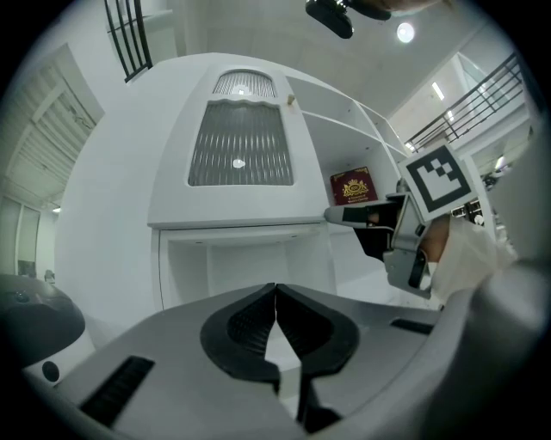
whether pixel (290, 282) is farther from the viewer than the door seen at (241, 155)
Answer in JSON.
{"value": true}
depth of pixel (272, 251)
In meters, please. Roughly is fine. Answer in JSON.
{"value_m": 0.43}
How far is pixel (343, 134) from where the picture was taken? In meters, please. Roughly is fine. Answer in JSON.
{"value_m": 0.39}
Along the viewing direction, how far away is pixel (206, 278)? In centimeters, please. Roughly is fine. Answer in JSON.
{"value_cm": 34}
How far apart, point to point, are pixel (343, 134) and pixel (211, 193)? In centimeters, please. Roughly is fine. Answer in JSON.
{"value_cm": 48}
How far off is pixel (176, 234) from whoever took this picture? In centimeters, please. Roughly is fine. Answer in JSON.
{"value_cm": 17}
